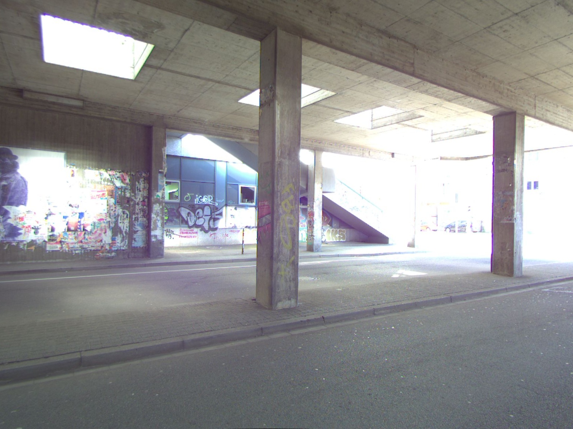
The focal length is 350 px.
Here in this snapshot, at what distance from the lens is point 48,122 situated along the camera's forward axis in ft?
34.6

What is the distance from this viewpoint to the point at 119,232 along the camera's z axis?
11.7 m

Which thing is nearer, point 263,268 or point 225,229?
point 263,268

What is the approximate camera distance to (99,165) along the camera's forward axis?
37.1 feet

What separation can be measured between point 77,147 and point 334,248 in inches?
429

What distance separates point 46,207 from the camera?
34.4 ft

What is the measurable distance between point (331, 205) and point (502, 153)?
11.3 meters

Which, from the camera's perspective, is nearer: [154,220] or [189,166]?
[154,220]

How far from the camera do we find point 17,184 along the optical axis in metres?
10.1

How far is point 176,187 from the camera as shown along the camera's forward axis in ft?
52.9

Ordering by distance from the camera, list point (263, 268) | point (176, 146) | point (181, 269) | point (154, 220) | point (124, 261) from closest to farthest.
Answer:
point (263, 268)
point (181, 269)
point (124, 261)
point (154, 220)
point (176, 146)

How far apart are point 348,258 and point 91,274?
8.49 metres

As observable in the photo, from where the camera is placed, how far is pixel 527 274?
919 cm

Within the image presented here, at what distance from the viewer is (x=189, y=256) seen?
12.3 m

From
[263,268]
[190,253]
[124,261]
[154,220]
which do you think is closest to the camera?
[263,268]

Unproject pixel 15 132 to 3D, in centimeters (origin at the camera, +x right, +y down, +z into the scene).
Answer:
(-798, -234, 1008)

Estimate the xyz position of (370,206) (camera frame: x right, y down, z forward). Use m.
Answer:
(4.80, -0.47, 20.56)

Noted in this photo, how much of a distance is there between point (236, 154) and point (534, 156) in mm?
42989

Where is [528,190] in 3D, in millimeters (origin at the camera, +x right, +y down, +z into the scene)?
(29515, -2840, 44423)

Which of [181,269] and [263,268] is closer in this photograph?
[263,268]

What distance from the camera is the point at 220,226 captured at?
17.4 metres

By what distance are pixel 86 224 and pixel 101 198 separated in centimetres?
92

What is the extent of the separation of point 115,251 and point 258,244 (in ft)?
26.7
